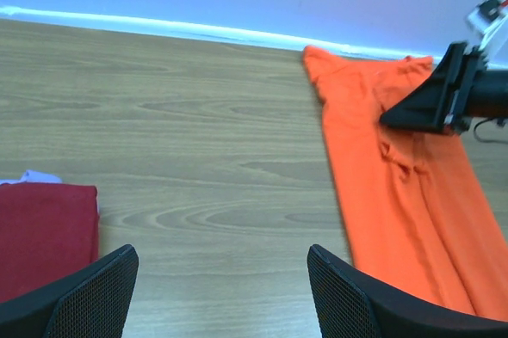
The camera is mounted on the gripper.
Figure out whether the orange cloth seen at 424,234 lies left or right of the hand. right
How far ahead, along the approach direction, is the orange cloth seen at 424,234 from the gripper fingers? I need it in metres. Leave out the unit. 0.167
